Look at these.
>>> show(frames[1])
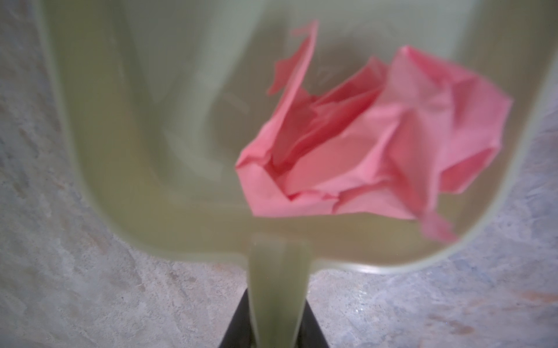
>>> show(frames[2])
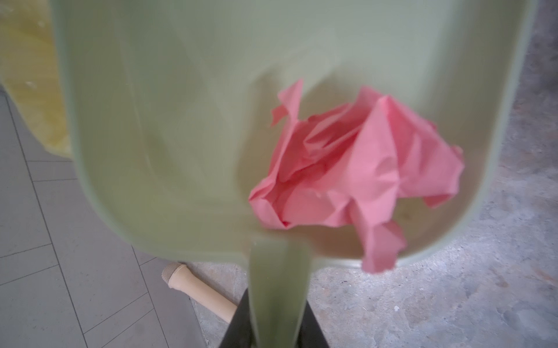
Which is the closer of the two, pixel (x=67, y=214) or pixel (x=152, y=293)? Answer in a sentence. The closer one is pixel (x=67, y=214).
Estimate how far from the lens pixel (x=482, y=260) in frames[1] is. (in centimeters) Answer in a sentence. It's 9.7cm away.
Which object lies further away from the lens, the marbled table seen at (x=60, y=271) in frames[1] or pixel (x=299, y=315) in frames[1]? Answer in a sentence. The marbled table seen at (x=60, y=271) in frames[1] is more distant.
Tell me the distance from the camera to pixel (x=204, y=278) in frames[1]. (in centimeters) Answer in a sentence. I'd estimate 13.1cm.
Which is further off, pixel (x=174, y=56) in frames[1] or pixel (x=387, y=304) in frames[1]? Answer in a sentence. Pixel (x=387, y=304) in frames[1] is more distant.
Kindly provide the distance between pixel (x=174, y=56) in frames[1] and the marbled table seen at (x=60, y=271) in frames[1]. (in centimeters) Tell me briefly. About 18.2cm, straight-line.
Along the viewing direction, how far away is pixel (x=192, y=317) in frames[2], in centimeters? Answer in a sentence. It's 50.0cm away.
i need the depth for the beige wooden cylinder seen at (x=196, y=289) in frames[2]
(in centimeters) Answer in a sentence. It's roughly 40.3cm from the lens.
